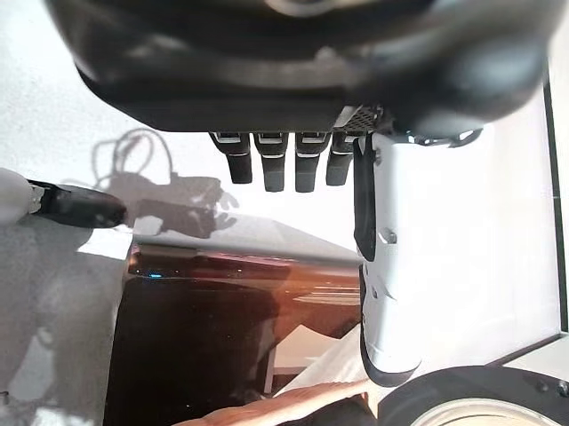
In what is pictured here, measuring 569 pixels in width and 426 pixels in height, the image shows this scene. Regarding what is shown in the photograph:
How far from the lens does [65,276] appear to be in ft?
1.54

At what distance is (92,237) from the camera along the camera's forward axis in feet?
1.60

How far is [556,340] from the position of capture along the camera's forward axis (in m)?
1.14

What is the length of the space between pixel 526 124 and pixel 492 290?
79.2 centimetres

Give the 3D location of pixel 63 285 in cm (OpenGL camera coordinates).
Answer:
(-37.0, -12.3, -46.6)

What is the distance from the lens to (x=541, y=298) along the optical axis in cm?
120.2

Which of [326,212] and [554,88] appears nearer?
[326,212]

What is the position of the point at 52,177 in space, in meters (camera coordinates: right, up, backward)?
(-0.394, 0.052, -0.473)

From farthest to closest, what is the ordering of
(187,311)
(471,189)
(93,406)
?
(471,189)
(93,406)
(187,311)

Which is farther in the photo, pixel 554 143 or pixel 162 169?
pixel 554 143

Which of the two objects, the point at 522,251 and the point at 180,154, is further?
the point at 522,251

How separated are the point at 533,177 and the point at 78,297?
5.424 feet

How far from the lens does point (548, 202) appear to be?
129.9 cm

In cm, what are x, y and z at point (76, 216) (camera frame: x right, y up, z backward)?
(-32.9, -1.2, -43.9)

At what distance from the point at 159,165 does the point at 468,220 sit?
100.6 centimetres

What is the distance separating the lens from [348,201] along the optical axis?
75.8cm

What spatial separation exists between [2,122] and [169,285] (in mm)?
483

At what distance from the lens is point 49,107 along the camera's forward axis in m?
0.48

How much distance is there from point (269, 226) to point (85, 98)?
414 mm

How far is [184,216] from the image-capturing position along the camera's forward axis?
1.856 feet

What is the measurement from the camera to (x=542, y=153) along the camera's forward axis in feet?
4.34

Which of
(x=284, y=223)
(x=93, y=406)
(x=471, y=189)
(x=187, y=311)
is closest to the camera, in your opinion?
(x=187, y=311)

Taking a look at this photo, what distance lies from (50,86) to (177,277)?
496mm
